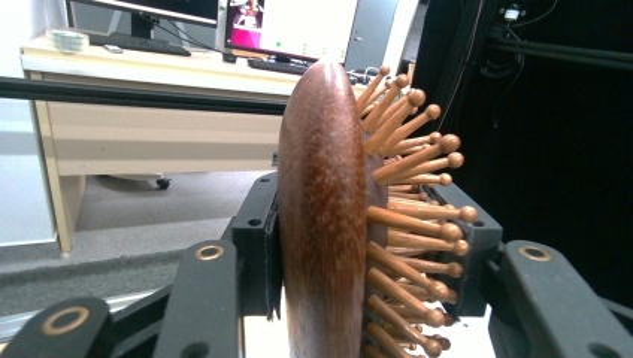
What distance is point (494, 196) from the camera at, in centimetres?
roughly 134.2 centimetres

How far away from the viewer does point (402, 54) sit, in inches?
roughly 181.3 inches

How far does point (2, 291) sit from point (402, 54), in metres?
roughly 4.720 metres

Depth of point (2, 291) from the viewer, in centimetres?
roughly 103.2 centimetres

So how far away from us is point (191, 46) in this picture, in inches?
roughly 61.2 inches

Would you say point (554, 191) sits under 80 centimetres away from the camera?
no

